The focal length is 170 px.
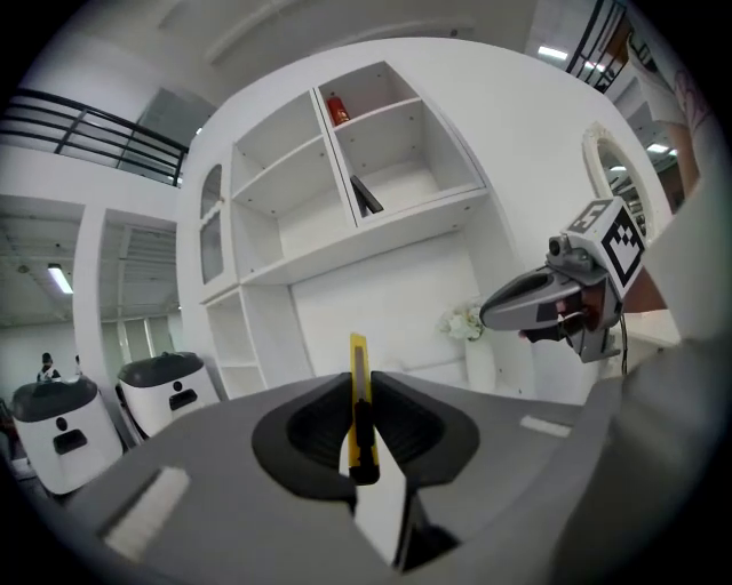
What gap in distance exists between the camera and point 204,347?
1.02 metres

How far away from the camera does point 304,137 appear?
618 mm

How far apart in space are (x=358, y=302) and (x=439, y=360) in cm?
35.6

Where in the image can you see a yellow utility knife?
(359, 400)

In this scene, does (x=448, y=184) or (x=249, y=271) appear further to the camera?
(x=249, y=271)

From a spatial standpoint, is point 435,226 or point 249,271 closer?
point 435,226

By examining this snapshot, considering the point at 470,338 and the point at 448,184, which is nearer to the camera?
the point at 470,338

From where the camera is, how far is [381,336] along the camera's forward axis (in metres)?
0.60

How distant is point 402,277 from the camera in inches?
22.79

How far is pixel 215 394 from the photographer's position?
759 millimetres

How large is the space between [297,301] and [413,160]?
73.2 centimetres

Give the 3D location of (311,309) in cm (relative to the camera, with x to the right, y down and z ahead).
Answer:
(-19.9, 8.7, 69.1)

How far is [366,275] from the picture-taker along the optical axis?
24.28 inches

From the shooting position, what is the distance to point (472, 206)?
334 millimetres

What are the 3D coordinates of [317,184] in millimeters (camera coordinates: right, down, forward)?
(-161, -395, 588)

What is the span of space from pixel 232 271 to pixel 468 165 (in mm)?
691

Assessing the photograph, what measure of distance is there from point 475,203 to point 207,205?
37.03 inches

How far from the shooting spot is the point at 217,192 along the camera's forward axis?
0.52m
